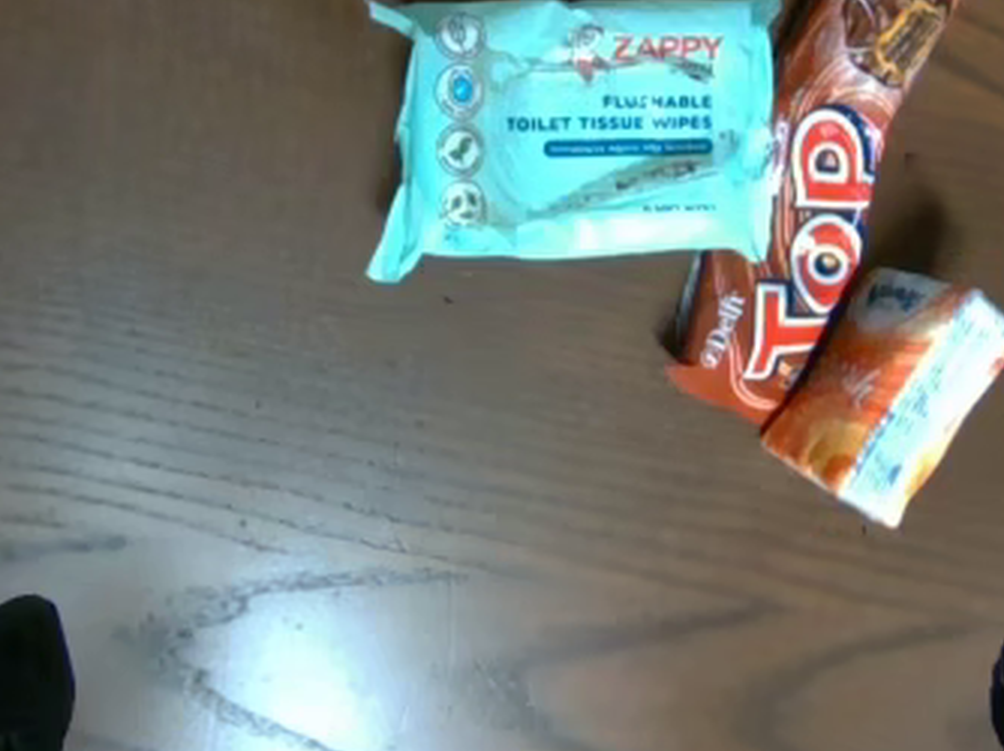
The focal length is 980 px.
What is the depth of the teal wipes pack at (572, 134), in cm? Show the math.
Real size ≈ 10.8 cm
Edge pixels: (399, 142), (768, 127)
Size in the image = √((768 - 399)² + (142 - 127)²) = 369 px
Depth = focal length · real size / size in the image = 980 · 10.8 / 369 = 28.7 cm
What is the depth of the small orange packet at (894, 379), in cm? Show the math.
Real size ≈ 7.1 cm
Edge pixels: (825, 485), (958, 285)
Size in the image = √((958 - 825)² + (485 - 285)²) = 240 px
Depth = focal length · real size / size in the image = 980 · 7.1 / 240 = 29.0 cm
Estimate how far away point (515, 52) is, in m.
0.266
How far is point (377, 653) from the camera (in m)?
0.321
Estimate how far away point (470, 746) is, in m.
0.334
